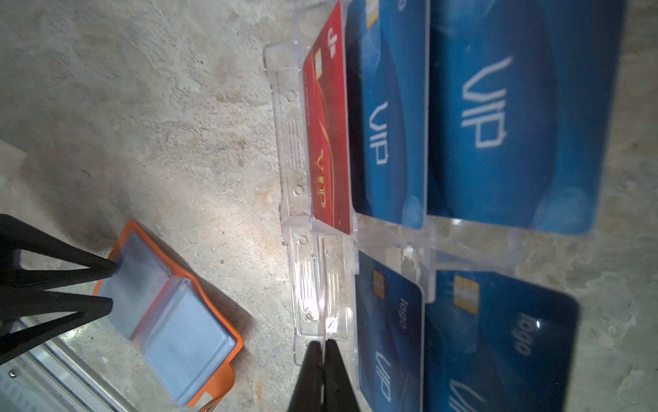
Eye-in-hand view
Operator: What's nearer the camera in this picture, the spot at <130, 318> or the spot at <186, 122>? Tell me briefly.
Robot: the spot at <186, 122>
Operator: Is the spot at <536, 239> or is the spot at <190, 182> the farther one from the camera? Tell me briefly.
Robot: Farther: the spot at <190, 182>
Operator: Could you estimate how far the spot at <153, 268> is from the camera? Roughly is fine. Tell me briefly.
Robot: Its depth is about 0.21 metres.
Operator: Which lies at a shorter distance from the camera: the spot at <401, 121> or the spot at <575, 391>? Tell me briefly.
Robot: That would be the spot at <401, 121>.
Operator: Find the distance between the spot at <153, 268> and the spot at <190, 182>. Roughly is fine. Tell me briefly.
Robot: Estimated: 0.08 metres.
